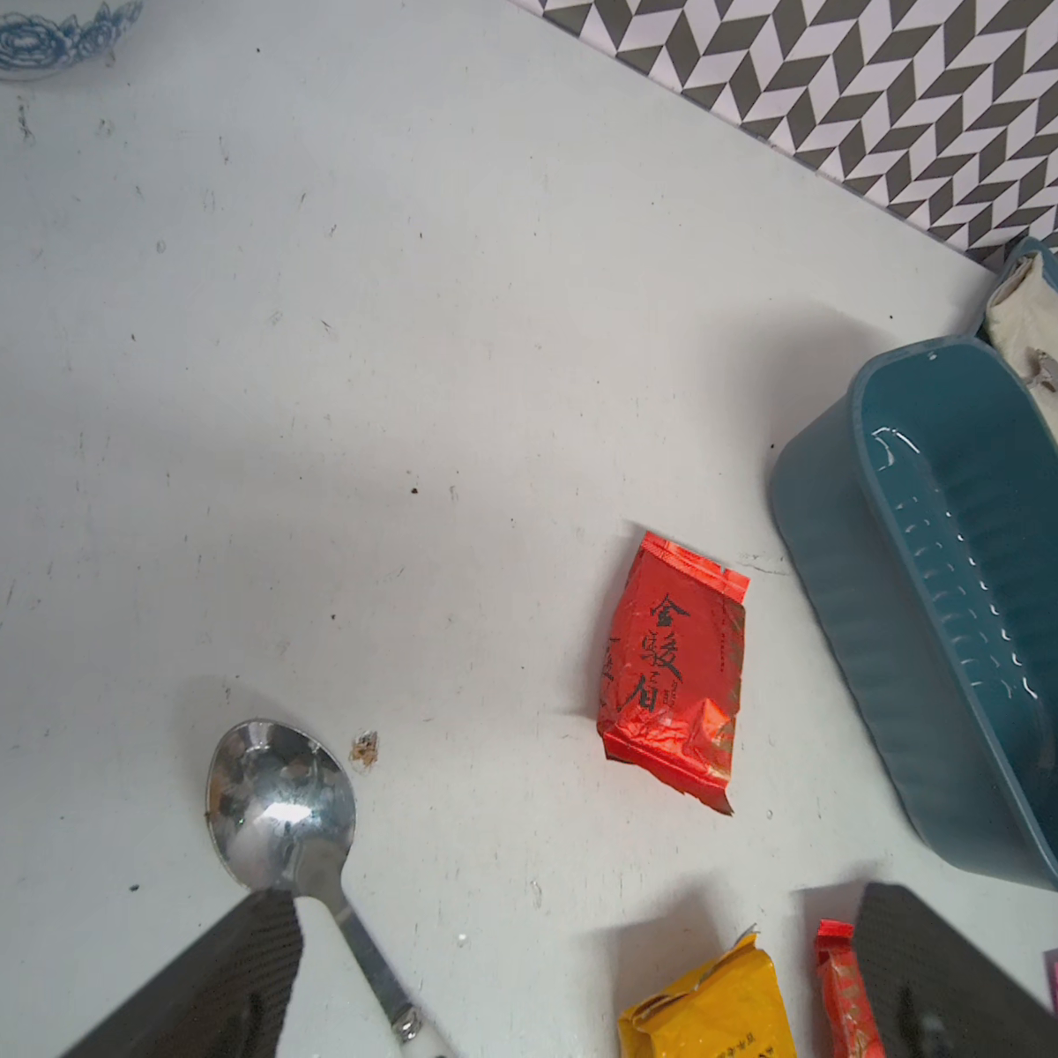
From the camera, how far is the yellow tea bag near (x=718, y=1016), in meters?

0.193 m

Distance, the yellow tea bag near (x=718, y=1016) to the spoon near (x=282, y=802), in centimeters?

15.5 cm

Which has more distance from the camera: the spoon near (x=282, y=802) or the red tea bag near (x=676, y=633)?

the red tea bag

